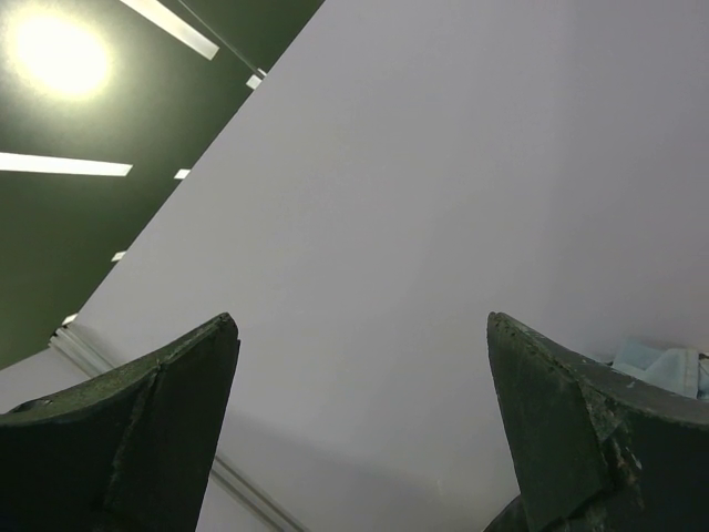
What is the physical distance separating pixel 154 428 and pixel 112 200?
316.7 cm

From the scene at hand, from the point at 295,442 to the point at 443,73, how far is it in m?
0.670

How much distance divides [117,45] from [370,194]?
82.06 inches

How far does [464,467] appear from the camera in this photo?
759 millimetres

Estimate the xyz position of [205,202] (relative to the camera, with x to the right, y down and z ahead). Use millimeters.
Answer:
(-258, -107, 721)

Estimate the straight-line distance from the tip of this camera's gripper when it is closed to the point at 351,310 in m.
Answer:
0.582

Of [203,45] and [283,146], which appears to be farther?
[203,45]

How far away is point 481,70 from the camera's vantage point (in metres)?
0.633

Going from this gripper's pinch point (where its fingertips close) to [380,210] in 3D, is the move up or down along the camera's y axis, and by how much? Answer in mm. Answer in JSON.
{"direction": "up", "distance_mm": 109}

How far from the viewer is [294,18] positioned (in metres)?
0.791

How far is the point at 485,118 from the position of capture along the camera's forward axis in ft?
2.119

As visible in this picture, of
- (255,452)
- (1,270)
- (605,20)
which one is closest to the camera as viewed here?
(605,20)

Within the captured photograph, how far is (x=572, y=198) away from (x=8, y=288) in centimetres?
318.6

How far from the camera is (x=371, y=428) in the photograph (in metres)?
0.765

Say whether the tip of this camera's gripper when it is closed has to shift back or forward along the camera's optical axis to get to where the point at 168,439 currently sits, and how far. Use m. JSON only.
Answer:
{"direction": "back", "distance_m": 0.053}

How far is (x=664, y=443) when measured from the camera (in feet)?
0.199

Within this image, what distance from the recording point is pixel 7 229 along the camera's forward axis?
7.660ft

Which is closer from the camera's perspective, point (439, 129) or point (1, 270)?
point (439, 129)

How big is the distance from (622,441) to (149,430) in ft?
0.289

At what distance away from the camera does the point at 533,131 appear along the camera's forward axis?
642 millimetres

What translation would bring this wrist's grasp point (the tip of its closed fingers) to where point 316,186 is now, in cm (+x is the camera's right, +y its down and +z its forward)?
(-7.1, -14.7, 54.6)

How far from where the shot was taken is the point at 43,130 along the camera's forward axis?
210.3 cm

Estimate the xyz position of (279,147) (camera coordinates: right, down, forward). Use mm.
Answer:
(-128, -189, 690)

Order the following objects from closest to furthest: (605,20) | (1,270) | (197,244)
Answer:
(605,20)
(197,244)
(1,270)

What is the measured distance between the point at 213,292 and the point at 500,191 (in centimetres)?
50.4

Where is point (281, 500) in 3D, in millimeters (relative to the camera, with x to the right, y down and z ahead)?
(-148, 442, 812)
